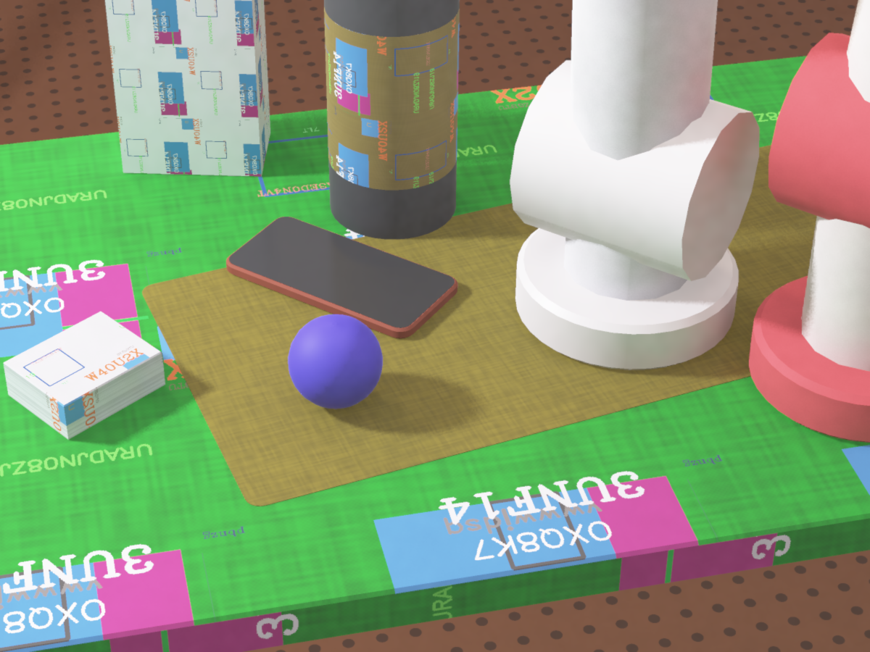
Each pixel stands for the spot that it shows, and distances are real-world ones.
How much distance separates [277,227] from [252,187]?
6.8 centimetres

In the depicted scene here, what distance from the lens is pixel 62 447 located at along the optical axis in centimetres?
114.1

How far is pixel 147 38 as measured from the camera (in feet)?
4.316

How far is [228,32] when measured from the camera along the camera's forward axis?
51.59 inches

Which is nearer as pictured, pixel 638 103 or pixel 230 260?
pixel 638 103

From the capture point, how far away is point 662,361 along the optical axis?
1198mm

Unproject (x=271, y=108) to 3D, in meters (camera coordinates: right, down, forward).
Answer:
(-0.279, -0.371, 3.301)

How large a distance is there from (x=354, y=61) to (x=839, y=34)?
31.2 cm

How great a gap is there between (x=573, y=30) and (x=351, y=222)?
25.6 cm

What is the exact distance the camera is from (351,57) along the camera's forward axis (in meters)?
1.242

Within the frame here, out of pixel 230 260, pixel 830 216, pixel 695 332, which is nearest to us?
pixel 830 216

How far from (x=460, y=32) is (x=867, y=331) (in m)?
2.459

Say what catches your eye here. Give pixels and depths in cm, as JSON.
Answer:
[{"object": "phone", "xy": [343, 276], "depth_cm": 126.8}]

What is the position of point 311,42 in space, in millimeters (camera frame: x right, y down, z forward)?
(-223, -511, 3488)

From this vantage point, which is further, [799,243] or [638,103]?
[799,243]

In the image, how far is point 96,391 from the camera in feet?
3.759

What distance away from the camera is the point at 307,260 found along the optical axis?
1282 millimetres

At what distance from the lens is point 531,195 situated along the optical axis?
1180 mm
